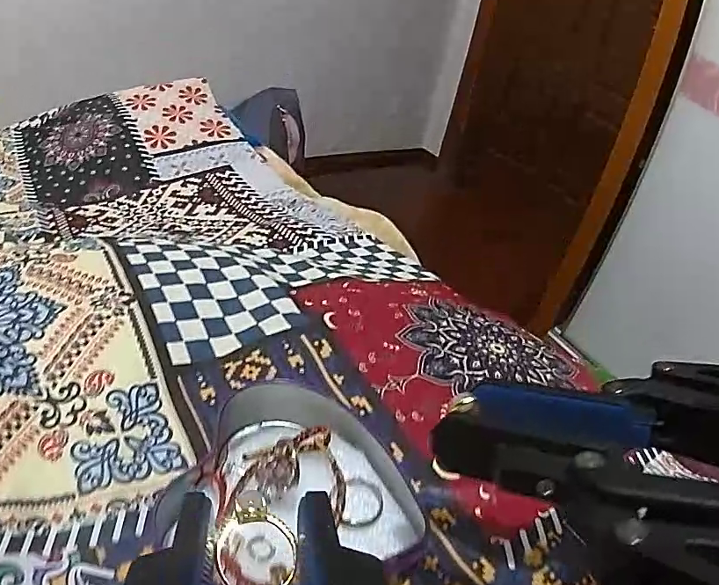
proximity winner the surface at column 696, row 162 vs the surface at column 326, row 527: The surface at column 326, row 527
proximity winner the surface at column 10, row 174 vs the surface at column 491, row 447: The surface at column 491, row 447
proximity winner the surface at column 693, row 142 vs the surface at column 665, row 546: The surface at column 665, row 546
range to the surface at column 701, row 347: 39 inches
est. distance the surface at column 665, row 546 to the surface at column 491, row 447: 2 inches
